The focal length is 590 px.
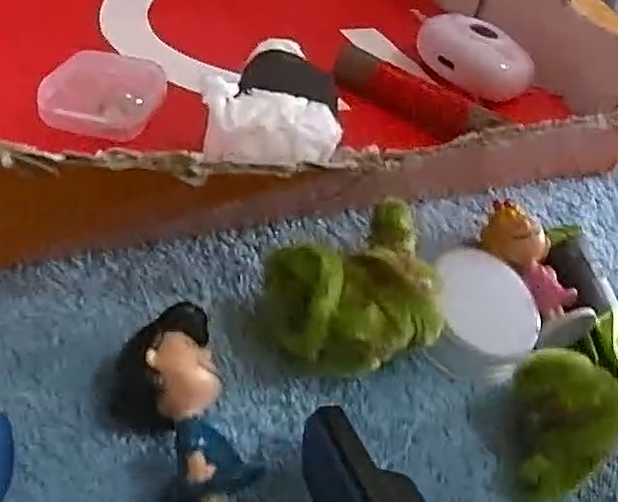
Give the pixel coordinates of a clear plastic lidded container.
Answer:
(103, 92)

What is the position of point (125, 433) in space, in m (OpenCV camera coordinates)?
(-0.039, 0.040, 0.121)

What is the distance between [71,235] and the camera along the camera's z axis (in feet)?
0.430

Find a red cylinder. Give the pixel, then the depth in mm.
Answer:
[416, 95], 217 mm

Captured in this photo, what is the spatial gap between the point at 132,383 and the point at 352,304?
2.07 inches

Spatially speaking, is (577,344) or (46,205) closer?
(46,205)

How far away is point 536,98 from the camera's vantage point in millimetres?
265

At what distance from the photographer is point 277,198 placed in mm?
147

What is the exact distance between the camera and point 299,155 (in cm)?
15.7

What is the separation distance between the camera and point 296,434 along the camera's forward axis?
132 mm

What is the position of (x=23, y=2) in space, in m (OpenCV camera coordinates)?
(-0.122, -0.113, 0.225)

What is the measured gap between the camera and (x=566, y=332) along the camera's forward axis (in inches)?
6.54

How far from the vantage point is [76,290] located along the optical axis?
0.460 ft

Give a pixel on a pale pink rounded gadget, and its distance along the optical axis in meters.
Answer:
(476, 57), 0.235 meters

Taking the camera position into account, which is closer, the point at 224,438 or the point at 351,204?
the point at 224,438

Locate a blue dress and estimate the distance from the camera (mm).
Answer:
(200, 437), 119 mm

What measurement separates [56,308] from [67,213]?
2.8 centimetres

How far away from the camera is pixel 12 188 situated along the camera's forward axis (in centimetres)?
10.9

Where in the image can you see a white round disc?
[489,307]

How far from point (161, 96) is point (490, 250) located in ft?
0.378

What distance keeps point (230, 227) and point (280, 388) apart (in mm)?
48

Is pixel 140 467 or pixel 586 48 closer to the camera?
pixel 140 467
